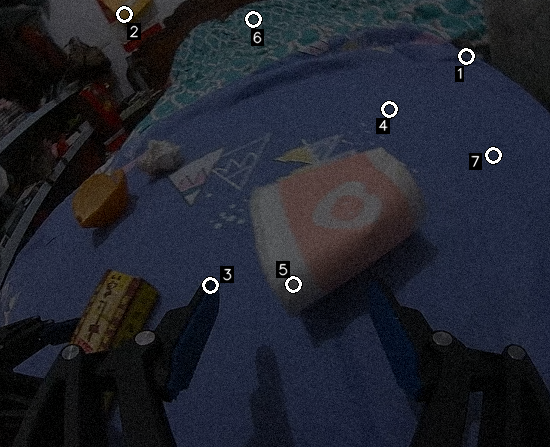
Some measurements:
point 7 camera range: 156mm
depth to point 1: 252mm
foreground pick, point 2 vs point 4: point 4
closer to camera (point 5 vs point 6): point 5
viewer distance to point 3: 112mm
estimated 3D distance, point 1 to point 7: 219mm
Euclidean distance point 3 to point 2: 2454mm
